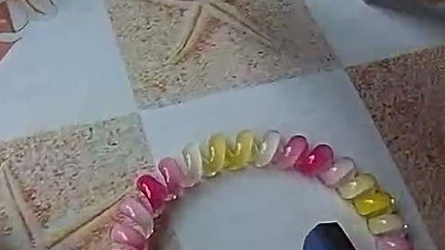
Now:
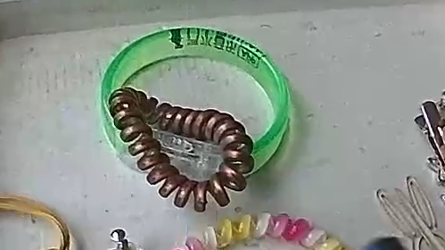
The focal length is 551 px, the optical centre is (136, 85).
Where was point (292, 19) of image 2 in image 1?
out of view
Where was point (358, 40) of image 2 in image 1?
out of view
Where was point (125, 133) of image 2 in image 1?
out of view
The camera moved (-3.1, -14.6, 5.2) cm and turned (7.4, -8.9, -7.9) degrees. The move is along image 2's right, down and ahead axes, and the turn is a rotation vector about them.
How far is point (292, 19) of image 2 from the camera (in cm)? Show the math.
Same point in image 1: out of view, so can't triangulate
Depth by eye ≈ 26.9 cm
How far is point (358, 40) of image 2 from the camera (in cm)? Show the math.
Same point in image 1: out of view, so can't triangulate
Depth by eye ≈ 26.0 cm
